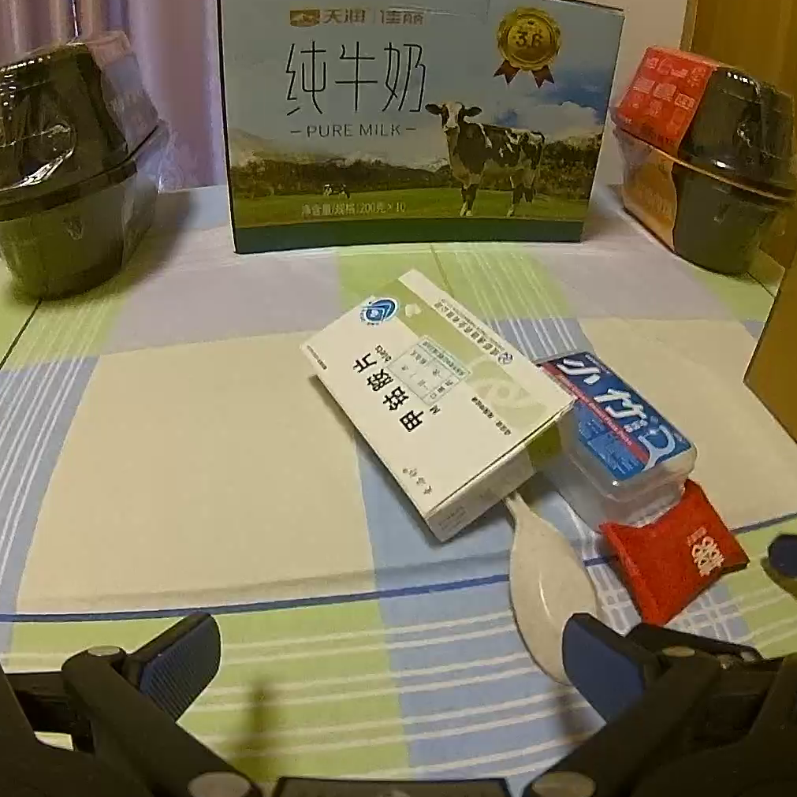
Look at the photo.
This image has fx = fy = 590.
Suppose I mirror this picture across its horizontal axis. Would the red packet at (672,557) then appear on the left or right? right
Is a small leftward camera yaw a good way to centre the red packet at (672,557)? no
